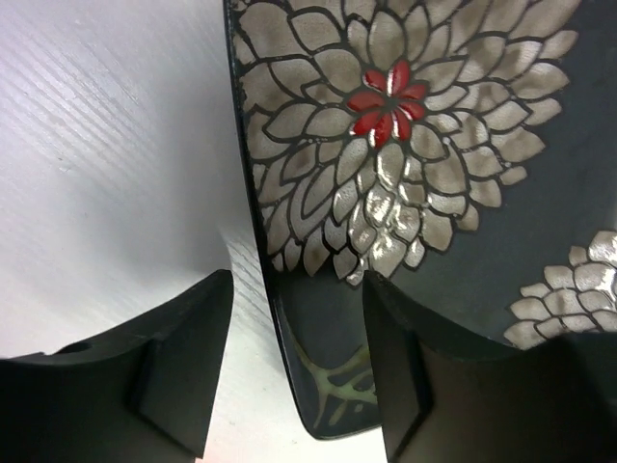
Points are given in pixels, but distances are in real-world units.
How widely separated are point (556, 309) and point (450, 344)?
0.479 ft

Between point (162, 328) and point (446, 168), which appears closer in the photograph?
point (162, 328)

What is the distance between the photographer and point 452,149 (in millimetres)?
140

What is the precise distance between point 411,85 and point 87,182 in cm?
11.4

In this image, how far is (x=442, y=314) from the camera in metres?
0.175

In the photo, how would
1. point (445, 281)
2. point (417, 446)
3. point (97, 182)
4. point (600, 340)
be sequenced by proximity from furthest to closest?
point (445, 281), point (97, 182), point (417, 446), point (600, 340)

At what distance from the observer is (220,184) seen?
135 mm

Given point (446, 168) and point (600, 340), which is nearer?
point (600, 340)

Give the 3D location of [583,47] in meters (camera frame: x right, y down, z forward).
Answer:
(0.095, -0.066, 0.130)

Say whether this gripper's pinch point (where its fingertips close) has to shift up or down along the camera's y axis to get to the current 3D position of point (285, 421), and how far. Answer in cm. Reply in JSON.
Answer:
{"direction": "down", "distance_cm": 8.1}

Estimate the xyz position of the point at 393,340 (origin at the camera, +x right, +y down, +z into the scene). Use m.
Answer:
(0.021, 0.026, 0.095)

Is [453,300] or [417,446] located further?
[453,300]

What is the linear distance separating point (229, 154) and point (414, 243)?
0.265 ft

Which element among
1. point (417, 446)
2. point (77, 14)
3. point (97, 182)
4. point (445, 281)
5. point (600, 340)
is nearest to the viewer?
point (600, 340)

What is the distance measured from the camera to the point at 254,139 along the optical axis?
0.379 feet

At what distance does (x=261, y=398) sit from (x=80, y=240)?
0.368 ft

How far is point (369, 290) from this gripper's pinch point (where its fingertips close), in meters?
0.032

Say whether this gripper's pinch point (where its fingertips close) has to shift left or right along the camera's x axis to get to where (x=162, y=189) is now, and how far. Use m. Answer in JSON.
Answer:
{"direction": "left", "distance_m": 0.046}

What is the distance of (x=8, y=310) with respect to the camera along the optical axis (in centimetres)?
14.0

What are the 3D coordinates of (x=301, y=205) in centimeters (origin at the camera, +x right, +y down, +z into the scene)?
(-0.3, -1.1, 13.1)

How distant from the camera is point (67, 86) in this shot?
0.113 meters

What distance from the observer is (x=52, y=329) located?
0.482 ft

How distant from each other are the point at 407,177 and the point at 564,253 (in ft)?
0.312

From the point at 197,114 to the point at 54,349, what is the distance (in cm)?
11.2

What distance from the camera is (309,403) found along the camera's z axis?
158mm

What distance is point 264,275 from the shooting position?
0.132 metres

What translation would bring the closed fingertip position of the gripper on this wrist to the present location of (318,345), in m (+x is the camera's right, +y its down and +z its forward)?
(0.009, 0.029, 0.007)
